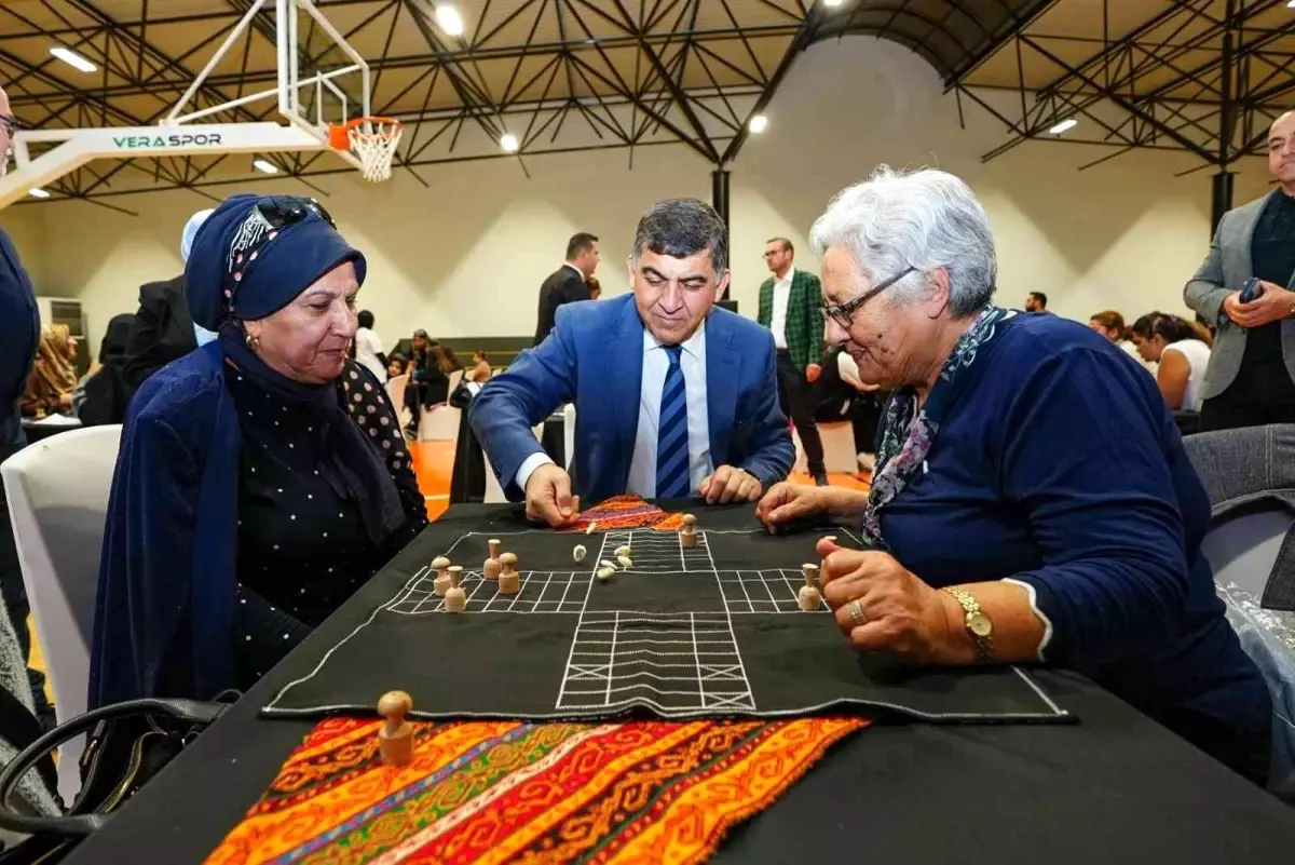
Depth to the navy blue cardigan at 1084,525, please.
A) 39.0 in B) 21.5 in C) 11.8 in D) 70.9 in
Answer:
A
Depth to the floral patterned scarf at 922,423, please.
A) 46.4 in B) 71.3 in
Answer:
A
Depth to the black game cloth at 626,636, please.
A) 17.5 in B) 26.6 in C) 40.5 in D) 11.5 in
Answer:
C
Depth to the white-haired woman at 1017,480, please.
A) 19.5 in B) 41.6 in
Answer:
B
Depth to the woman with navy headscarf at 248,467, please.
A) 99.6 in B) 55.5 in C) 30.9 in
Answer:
B
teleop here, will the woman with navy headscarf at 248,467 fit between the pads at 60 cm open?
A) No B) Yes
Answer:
B
